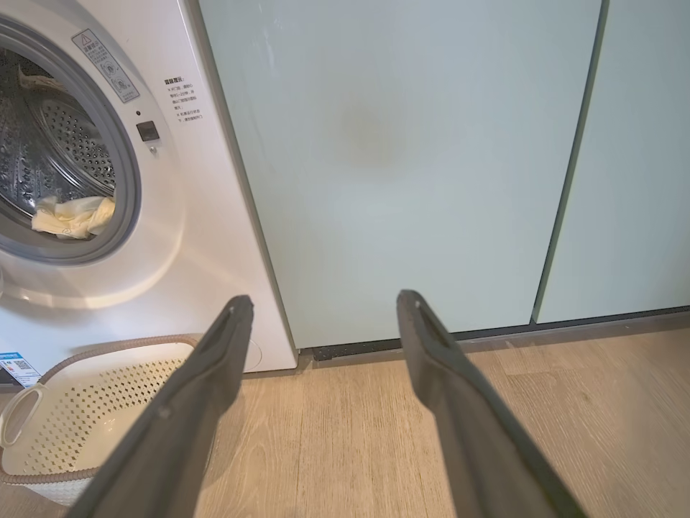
Relative to the camera, the spot at (356, 110) sits at a depth of 406 mm.
Relative to the camera, the spot at (445, 128) sits at a depth of 426 mm.
Relative to the camera, the spot at (141, 166) sits at a depth of 445 mm.
Relative to the camera, the spot at (285, 162) sits at a depth of 436 mm.
Relative to the camera, the spot at (559, 315) sits at a depth of 622 mm.
